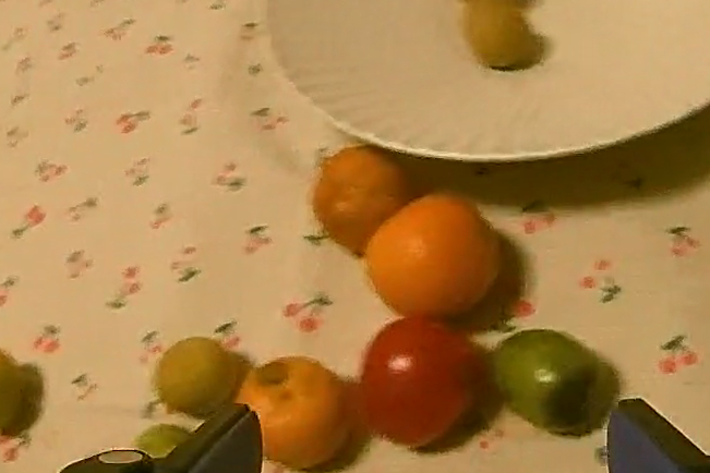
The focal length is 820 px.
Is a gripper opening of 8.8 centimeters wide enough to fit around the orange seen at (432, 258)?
yes
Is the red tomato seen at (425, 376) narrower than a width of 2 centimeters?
no
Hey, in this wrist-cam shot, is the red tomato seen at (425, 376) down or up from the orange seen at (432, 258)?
down
